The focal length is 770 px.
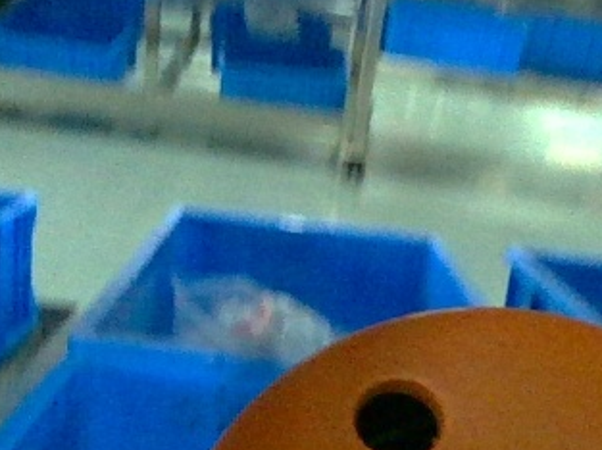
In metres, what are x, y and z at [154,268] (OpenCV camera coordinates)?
(-0.150, 0.046, 0.800)

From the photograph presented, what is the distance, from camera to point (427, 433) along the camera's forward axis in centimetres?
8.4

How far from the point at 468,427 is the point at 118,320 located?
1.914 feet

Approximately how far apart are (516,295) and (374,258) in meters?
0.181

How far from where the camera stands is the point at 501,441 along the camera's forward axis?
77 millimetres

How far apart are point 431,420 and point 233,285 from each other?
0.706 m

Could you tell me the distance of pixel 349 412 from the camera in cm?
8.1

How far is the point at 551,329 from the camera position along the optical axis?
8.7 centimetres

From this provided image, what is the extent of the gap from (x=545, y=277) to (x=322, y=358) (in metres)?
0.808

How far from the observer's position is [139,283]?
2.382ft

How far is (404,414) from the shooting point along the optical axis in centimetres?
8.5

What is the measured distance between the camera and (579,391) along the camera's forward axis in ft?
0.267

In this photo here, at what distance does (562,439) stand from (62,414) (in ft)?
1.461

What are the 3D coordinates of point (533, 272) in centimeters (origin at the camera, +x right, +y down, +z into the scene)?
(26.9, 5.6, 88.5)

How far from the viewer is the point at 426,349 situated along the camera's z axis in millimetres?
86

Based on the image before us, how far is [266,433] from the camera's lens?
3.08 inches

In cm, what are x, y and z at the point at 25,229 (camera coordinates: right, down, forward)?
(-32.4, 0.8, 92.4)
